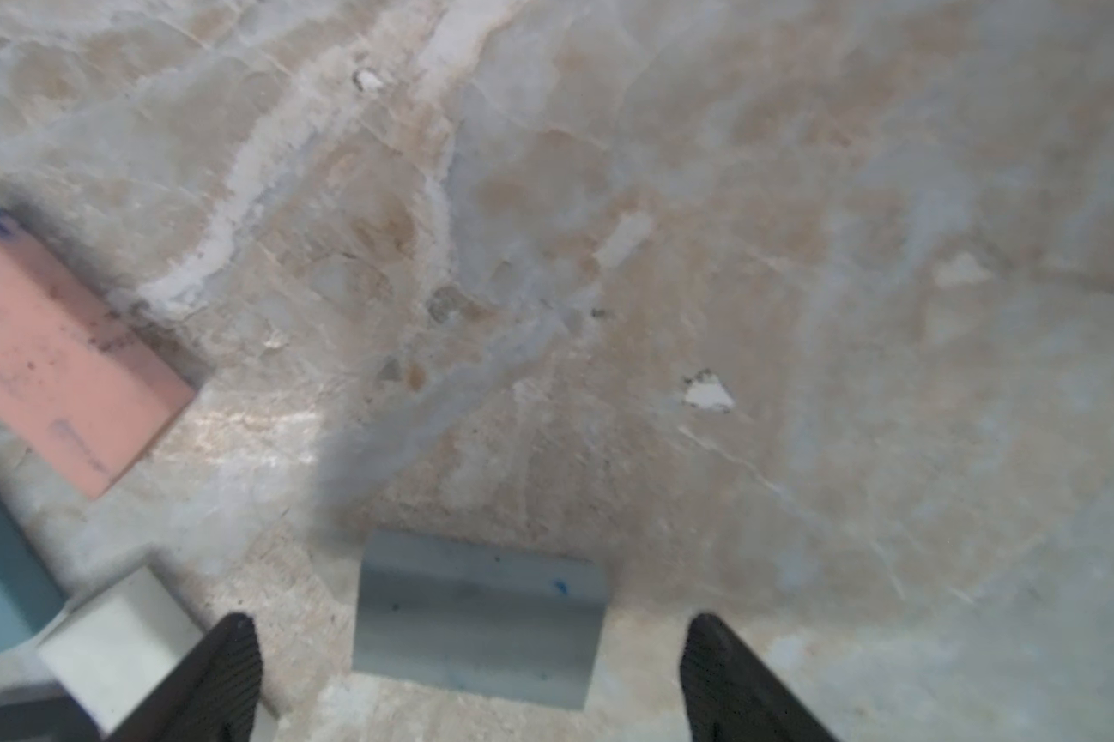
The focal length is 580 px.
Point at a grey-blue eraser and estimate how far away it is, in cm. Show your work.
Position in the image: (476, 619)
Edge pixels: (358, 598), (599, 638)
Size in the image = √((599 - 358)² + (638 - 598)²) = 244 px
Physical size ≈ 4.4 cm
Depth = focal length · physical size / size in the image = 580 · 4.4 / 244 = 10.5 cm
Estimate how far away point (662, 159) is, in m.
0.094
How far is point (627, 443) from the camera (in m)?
0.105
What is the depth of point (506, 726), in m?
0.123
